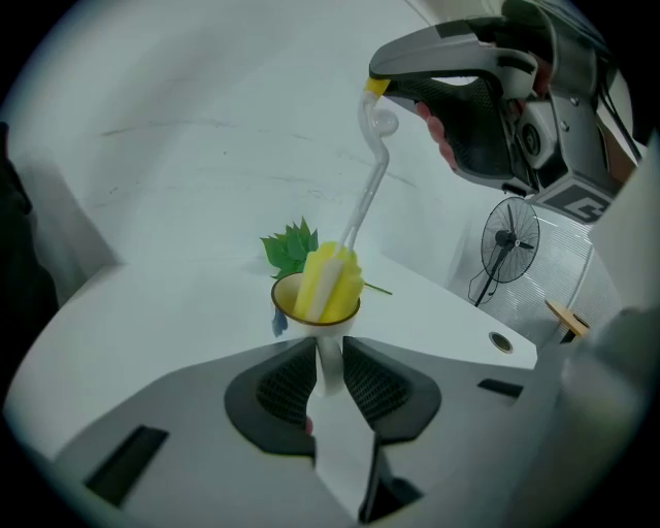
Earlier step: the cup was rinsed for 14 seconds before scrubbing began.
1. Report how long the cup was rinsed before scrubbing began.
The cup was rinsed for 14 seconds.
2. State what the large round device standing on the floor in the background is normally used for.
It is a fan, which is normally used to move air and cool a space.
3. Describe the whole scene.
Two grippers are working over a white table, with one holding the handle of a white cup with a dark rim and the other holding a white-handled tool with a yellow sponge-like head inside the cup. Green leaves are visible behind the cup. A black fan stands in the background to the right.
4. Could you work out the distance between the spot at (419, 223) and the cup at (328, 356) in inches? Tell me briefly.
31.7 inches
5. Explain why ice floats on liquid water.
Ice floats because water expands as it freezes, making ice less dense than liquid water.
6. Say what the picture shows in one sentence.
The picture shows a fisheye view of two grippers using a yellow sponge-headed brush in a white cup above a white table.
